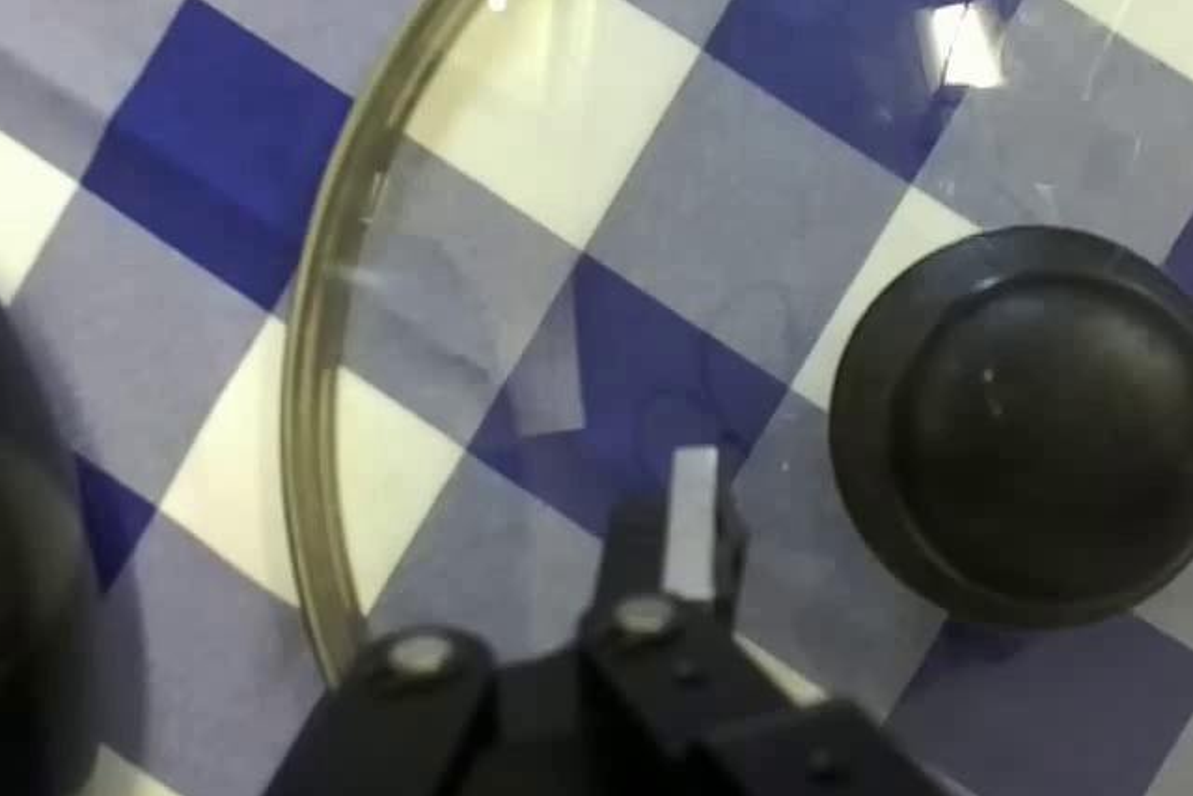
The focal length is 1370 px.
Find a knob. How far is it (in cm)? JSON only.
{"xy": [1037, 427], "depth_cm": 18.2}
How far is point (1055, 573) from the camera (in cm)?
18.3
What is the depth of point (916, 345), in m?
0.190
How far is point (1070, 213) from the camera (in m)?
0.235
